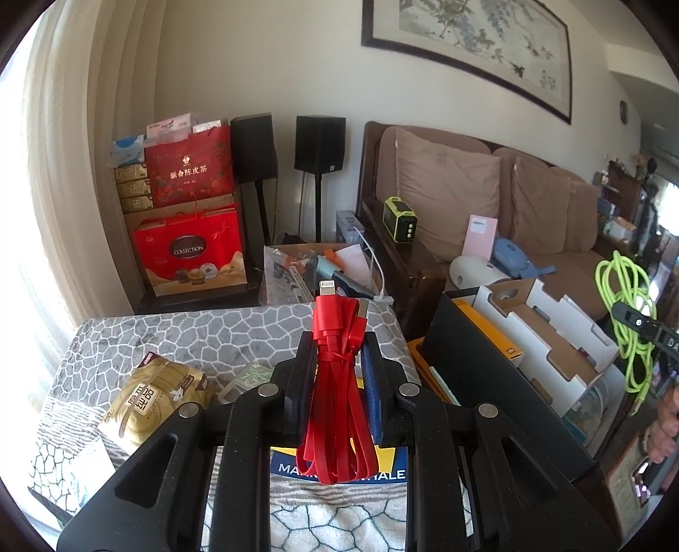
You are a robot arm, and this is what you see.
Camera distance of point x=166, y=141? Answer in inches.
22.7 in
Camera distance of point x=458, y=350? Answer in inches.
13.0 in
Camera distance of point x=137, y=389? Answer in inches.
8.0 in
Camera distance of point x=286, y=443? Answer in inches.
2.6 in
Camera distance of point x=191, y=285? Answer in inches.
28.5 in
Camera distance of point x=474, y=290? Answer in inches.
15.5 in
